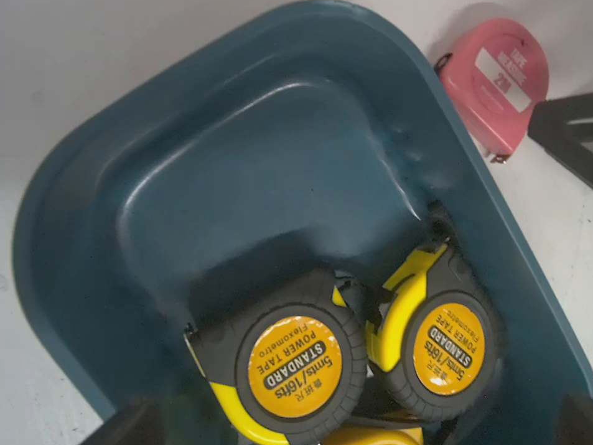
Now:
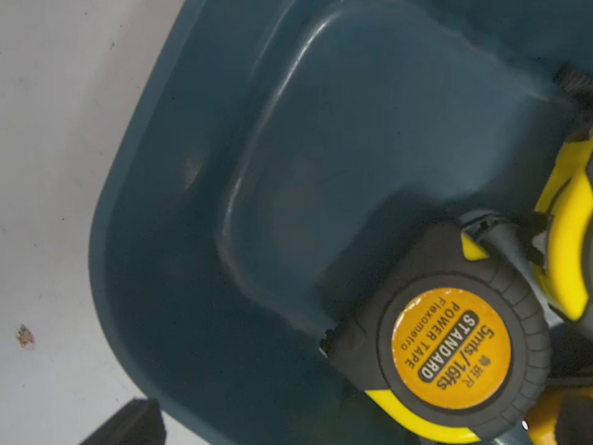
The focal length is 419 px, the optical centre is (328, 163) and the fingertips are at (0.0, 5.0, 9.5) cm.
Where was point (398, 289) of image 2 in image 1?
[276, 307]
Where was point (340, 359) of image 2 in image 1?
[203, 349]
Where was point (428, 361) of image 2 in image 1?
[275, 371]
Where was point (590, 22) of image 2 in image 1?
[462, 184]
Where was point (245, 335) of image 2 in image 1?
[115, 300]
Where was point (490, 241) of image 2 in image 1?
[347, 297]
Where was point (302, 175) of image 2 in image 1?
[221, 185]
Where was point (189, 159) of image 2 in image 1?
[138, 134]
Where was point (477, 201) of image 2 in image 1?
[346, 264]
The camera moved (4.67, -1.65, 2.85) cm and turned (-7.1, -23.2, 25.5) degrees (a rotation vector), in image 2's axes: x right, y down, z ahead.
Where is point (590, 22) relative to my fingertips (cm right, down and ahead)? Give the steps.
Same point in image 1: (462, 184)
Lens distortion: small
Without the rotation = (462, 184) rotated by (7.1, 23.2, -25.5) degrees = (669, 11)
Shift in x = 669 - 590 = 79 px
Pixels from centre = 669 - 328 = 341 px
Depth = (focal length * move right - pixels from centre * move ahead) / shift = (419 * 4.67 - 341 * 2.85) / 79 = (1956.73 - 971.85) / 79 = 984.88 / 79 = 12.5 cm
Right of the camera: about 7.8 cm
Down from the camera: about -4.0 cm
From the fingertips = (right, down, depth) - fingertips = (7.8, -4.0, 12.5) - (0.0, 5.0, 9.5) = (7.8, -9.0, 3.0) cm
Would the fingertips close on that exact spot? no
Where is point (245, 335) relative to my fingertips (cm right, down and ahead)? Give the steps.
Same point in image 1: (115, 300)
Lens distortion: small
Without the rotation = (115, 300) rotated by (7.1, 23.2, -25.5) degrees = (357, 270)
Shift in x = 357 - 245 = 112 px
Pixels from centre = 357 - 328 = 29 px
Depth = (focal length * move right - pixels from centre * move ahead) / shift = (419 * 4.67 - 29 * 2.85) / 112 = (1956.73 - 82.65) / 112 = 1874.08 / 112 = 16.7 cm
Right of the camera: about -3.4 cm
Down from the camera: about 6.5 cm
From the fingertips = (right, down, depth) - fingertips = (-3.4, 6.5, 16.7) - (0.0, 5.0, 9.5) = (-3.4, 1.5, 7.2) cm
Would the fingertips close on that exact spot? no
